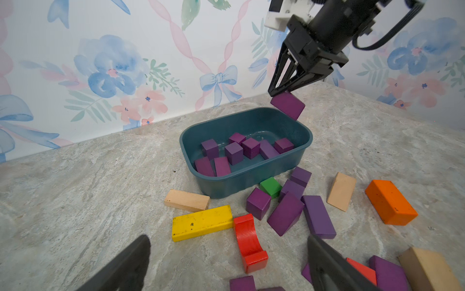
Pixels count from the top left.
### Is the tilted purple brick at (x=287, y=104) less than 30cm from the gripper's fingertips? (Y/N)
Y

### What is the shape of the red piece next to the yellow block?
A curved arch

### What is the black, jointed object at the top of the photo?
It is a robotic gripper.

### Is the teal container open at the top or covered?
Open at the top

